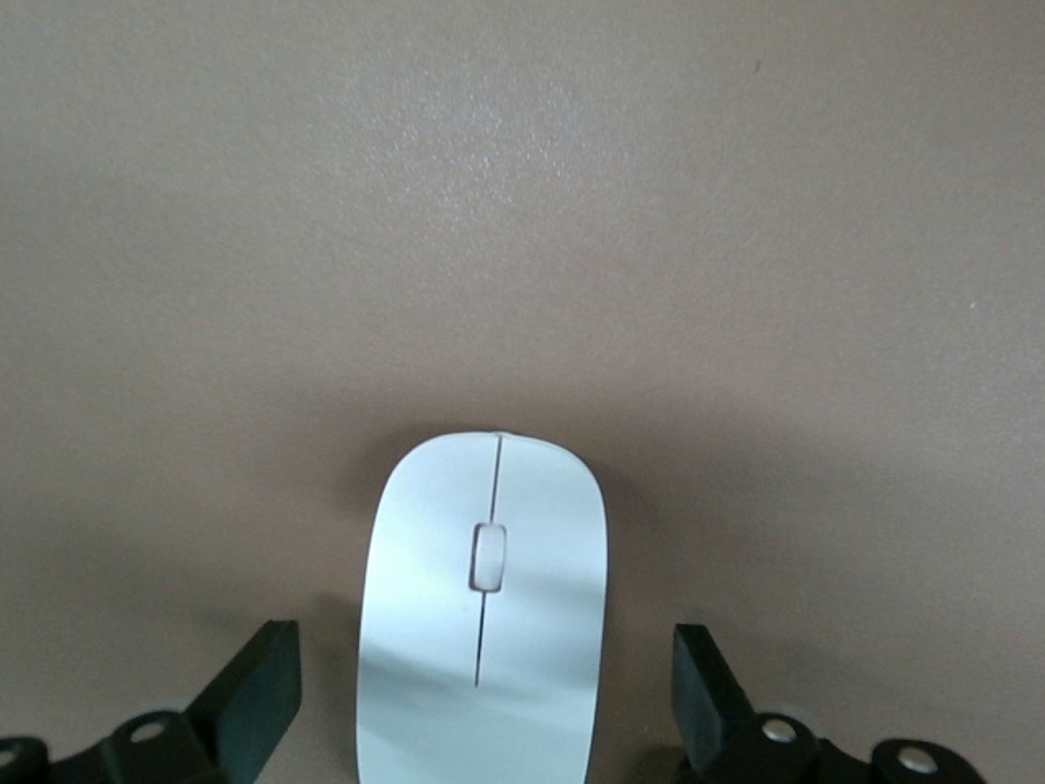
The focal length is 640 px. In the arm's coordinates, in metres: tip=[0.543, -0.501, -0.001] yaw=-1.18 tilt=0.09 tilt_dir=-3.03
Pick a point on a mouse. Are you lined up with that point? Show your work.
Mouse: pixel (485, 613)
Spot straight below the gripper: (487, 638)
Error right in the picture ~ 0.001 m
Error up in the picture ~ 0.014 m
Picture right, in the arm's axes = (cos(yaw), sin(yaw)) = (cos(-1.18), sin(-1.18)) = (0.381, -0.925)
Picture up, in the arm's axes = (-sin(yaw), cos(yaw)) = (0.925, 0.381)
Move = error right * picture right + error up * picture up = 0.001 * (0.381, -0.925) + 0.014 * (0.925, 0.381) = (0.013, 0.004) m
Target = tip + move = (0.543, -0.501) + (0.013, 0.004) = (0.556, -0.497) m
Length of the move = sqrt(0.013**2 + 0.004**2) = 0.014 m
Lined up (within 0.02 m)? 0.014 < 0.02, so yes
